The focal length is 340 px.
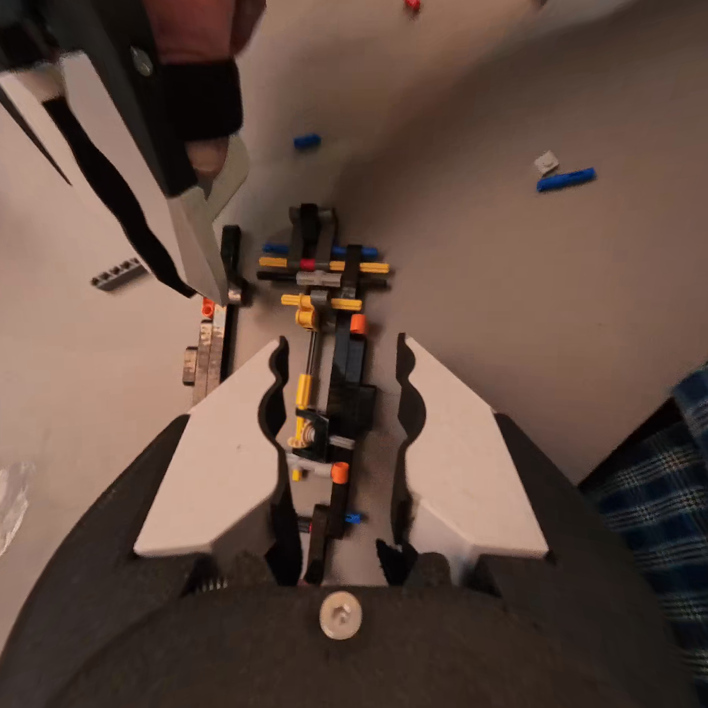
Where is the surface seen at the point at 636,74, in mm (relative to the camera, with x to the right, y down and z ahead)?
(136, -134, 181)

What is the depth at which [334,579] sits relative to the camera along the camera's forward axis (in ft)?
0.56

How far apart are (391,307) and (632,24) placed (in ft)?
0.59

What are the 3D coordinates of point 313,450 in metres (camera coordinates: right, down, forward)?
(-0.021, 0.049, 0.169)

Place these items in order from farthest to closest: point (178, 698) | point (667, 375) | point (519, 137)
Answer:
1. point (519, 137)
2. point (667, 375)
3. point (178, 698)

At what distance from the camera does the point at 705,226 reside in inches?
6.50

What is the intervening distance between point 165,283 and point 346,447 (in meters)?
0.13

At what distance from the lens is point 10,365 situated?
22.7cm

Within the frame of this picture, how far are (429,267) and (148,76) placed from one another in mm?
133

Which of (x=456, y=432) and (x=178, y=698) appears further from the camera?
(x=456, y=432)

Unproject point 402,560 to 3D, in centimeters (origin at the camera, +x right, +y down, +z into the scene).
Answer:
(2.4, 10.3, 16.6)

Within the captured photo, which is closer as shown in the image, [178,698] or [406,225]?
[178,698]

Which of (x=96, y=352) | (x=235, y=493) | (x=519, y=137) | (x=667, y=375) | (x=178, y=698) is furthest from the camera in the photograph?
(x=96, y=352)

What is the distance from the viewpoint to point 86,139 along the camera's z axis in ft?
0.45

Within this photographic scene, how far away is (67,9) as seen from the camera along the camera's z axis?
3.62 inches

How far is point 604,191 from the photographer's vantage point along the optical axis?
17.5 cm

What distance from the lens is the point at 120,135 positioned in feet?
0.37

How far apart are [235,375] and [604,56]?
9.26 inches

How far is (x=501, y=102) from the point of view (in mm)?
191

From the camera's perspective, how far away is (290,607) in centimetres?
4.7

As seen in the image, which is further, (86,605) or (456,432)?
(456,432)

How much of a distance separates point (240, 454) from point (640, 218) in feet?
0.67
